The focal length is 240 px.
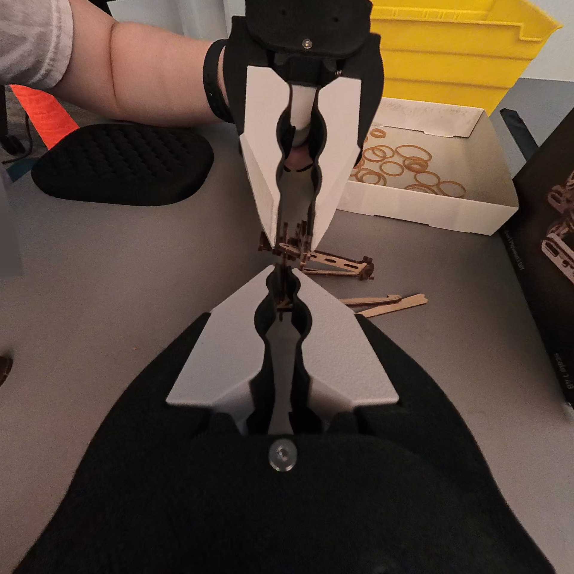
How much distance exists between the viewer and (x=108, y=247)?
22.1 cm

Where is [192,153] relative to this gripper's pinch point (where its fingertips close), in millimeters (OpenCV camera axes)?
(-106, -139, 121)

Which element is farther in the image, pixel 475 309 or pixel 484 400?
pixel 475 309

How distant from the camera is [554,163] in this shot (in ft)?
0.603

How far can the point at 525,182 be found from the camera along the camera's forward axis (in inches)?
8.22

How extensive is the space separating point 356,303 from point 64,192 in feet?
1.022

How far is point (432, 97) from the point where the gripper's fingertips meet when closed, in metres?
0.328

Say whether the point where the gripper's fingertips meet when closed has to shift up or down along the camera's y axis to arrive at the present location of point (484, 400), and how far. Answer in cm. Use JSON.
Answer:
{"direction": "down", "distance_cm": 8.7}

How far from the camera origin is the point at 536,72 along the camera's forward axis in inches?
74.81

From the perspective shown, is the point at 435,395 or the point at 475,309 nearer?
the point at 435,395

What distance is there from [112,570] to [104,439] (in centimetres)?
2.6

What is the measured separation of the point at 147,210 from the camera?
0.247m

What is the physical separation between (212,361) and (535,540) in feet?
0.616

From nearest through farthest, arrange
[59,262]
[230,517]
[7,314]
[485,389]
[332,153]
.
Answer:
[230,517] → [332,153] → [485,389] → [7,314] → [59,262]

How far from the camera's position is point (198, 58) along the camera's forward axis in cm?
24.9

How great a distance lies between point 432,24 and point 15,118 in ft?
8.470

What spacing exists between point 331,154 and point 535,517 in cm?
22.3

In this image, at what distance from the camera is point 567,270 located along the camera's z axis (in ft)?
0.536

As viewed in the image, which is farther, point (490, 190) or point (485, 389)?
point (490, 190)

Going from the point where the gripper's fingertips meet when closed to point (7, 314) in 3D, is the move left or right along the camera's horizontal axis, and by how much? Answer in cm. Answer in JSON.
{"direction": "left", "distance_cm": 21.4}

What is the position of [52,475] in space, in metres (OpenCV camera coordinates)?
(-0.131, 0.105, 0.134)

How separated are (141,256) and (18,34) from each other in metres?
0.240

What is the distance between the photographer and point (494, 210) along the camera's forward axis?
206 millimetres

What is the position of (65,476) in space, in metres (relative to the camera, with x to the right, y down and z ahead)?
(-0.123, 0.106, 0.134)

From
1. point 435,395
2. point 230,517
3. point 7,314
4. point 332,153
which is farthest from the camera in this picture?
point 7,314

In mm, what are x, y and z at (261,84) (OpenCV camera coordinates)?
(-15, -116, 137)

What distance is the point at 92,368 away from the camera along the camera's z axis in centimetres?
16.5
